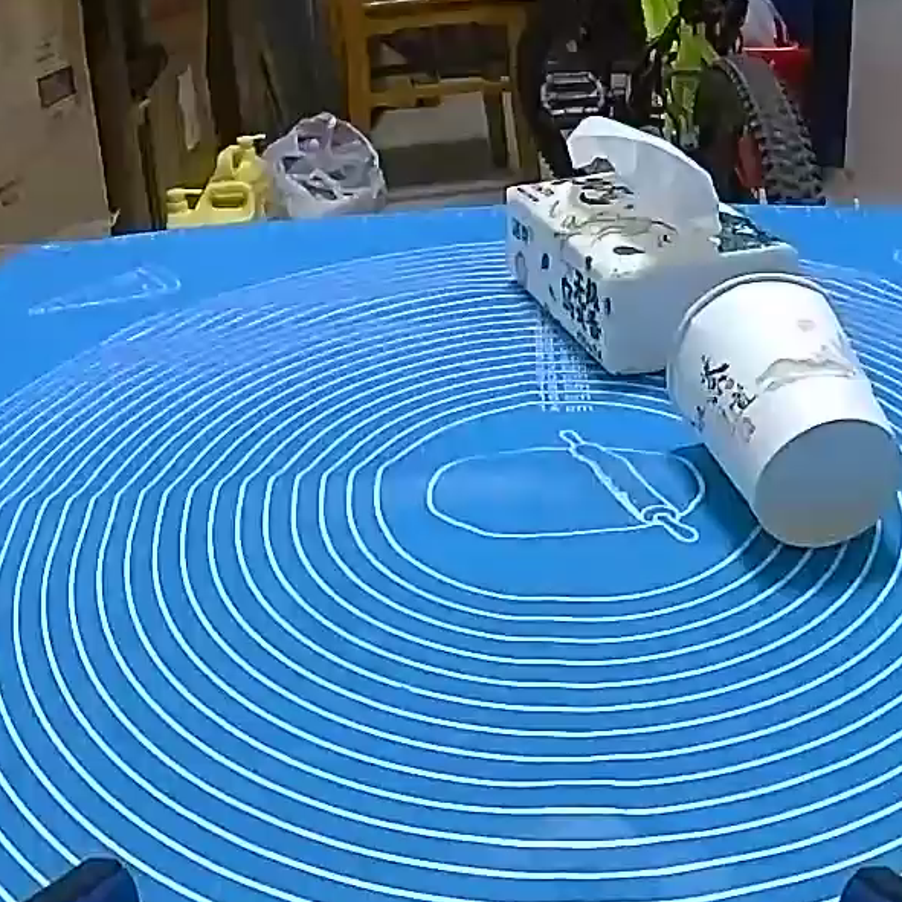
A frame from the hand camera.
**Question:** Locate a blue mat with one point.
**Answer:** (339, 707)

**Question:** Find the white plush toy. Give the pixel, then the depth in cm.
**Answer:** no white plush toy in this image

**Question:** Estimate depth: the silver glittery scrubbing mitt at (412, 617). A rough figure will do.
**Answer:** silver glittery scrubbing mitt not visible

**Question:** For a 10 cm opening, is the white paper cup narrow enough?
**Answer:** yes

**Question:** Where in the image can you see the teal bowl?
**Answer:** not found

